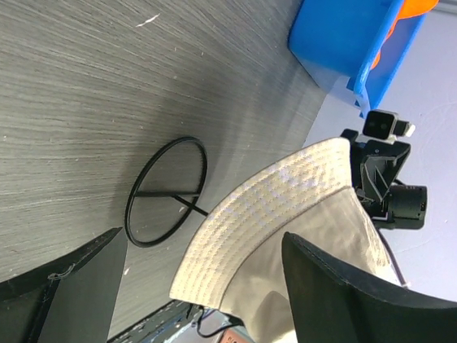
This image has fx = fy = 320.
Input: Give the horizontal offset in the image from the fingertips to the beige hat. (Unit: m)
Output: Right 0.021 meters.
Input: find the forward offset of the beige hat from the fingertips along the gripper's axis
(Unit: m)
Output: 0.043 meters.
Input: How far in the gripper's pointing direction does the blue bin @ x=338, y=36 lie beyond the fingertips? (Unit: m)
Output: 0.338 meters.
Input: left/right distance from the fingertips to the blue bin
(Unit: m)
Output: Right 0.170 meters.
